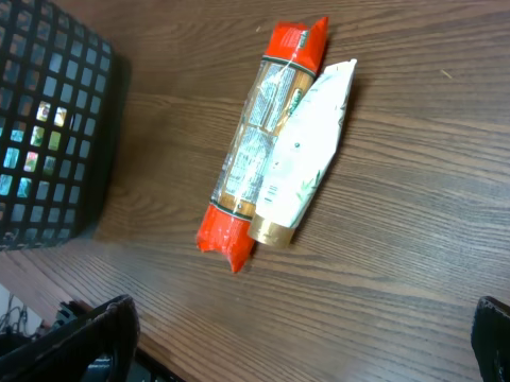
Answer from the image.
offset from gripper axis to the long packet at (291, 58):
left 0.6 in, then up 1.7 in
gripper advance to level with the long packet at (291, 58):
13.4 in
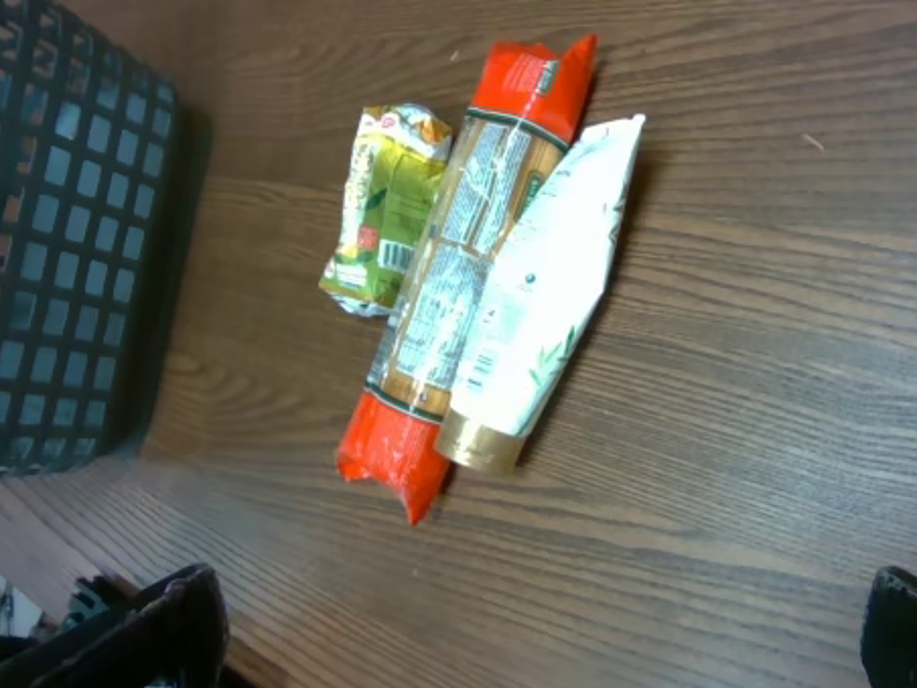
offset from gripper axis to the long packet at (528, 104):
left 0.4 in, then up 1.9 in
gripper advance to level with the long packet at (528, 104):
13.4 in
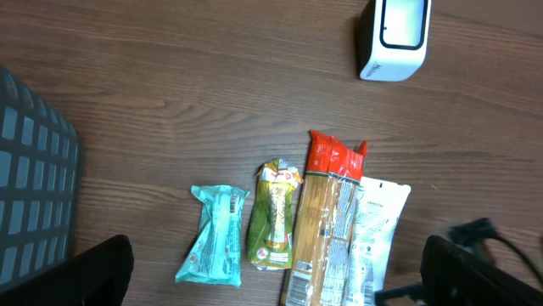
offset from gripper axis to the pale green packet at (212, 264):
left 2.9 in, then down 7.9 in
gripper advance to level with the pale green packet:
6.9 in
